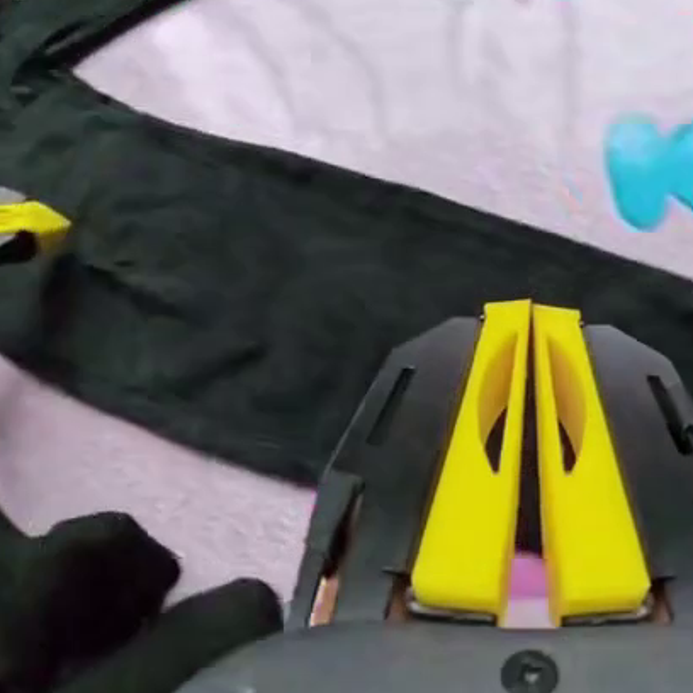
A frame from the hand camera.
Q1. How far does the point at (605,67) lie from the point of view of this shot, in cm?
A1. It's 27.2 centimeters away.

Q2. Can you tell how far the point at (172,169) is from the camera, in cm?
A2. Estimated at 39.6 centimeters.

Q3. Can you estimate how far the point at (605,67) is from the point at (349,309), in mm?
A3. 257 millimeters

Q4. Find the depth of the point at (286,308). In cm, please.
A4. About 33.4 centimeters from the camera.

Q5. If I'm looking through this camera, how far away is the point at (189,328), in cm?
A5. About 36.2 centimeters from the camera.

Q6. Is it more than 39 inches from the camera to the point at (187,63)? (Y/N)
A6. N

